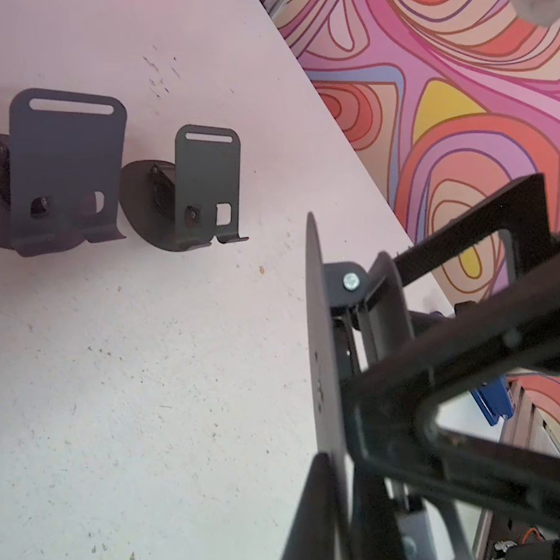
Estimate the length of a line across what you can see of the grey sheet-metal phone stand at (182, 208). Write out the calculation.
Real span ≈ 7.7 cm
Edges: (176, 134), (186, 249)
Apparent span = √((186 − 176)² + (249 − 134)²) = 115 px
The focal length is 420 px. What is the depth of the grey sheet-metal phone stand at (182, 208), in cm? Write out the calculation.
Distance from the camera = focal length × real span / apparent span = 420 × 7.7 / 115 = 28.1 cm
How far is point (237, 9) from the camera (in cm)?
62.0
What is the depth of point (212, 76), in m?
0.490
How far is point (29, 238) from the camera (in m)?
0.237
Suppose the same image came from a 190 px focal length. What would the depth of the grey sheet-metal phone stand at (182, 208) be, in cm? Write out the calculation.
Distance from the camera = focal length × real span / apparent span = 190 × 7.7 / 115 = 12.7 cm
